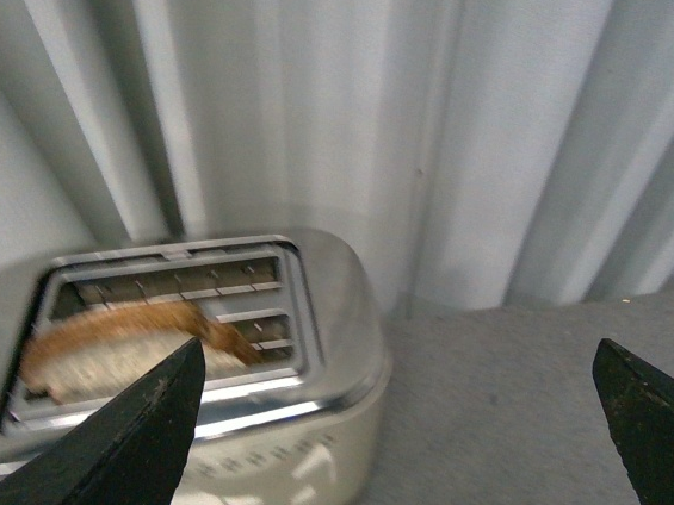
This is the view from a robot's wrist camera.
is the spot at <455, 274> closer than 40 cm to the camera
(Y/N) N
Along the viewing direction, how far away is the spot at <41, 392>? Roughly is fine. 25 cm
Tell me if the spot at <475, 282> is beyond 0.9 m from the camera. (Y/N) N
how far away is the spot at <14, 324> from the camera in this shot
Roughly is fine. 28 cm
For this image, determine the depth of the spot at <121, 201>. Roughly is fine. 40 cm
